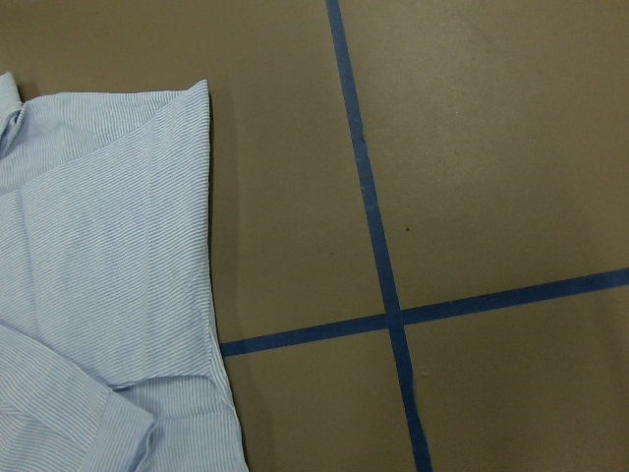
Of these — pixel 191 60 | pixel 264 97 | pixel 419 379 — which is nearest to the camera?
pixel 419 379

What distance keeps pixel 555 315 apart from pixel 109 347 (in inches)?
12.28

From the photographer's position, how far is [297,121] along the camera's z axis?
0.35 metres

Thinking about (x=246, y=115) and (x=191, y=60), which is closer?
(x=246, y=115)

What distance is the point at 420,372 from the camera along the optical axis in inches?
11.46

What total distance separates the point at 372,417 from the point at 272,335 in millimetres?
86

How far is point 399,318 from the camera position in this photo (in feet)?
0.99

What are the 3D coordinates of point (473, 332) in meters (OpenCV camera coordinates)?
(0.100, 0.062, 0.288)

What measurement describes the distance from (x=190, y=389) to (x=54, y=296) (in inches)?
5.59

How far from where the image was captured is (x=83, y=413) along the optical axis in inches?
13.13

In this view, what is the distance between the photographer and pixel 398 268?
307mm

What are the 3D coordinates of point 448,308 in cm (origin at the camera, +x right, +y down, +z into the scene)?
(8.6, 4.8, 29.4)

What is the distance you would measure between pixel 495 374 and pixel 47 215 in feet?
1.20

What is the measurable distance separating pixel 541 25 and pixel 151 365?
1.200 feet

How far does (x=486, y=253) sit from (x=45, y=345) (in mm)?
338

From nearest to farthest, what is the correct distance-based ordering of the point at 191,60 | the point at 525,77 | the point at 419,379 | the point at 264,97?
the point at 419,379, the point at 525,77, the point at 264,97, the point at 191,60

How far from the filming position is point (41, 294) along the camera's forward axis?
368 mm

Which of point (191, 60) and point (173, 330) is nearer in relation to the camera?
point (173, 330)

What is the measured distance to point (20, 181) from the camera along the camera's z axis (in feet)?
1.33

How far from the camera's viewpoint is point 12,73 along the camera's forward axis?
433mm

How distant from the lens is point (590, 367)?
0.881 feet

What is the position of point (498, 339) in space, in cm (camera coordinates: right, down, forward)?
(11.4, 6.6, 28.3)
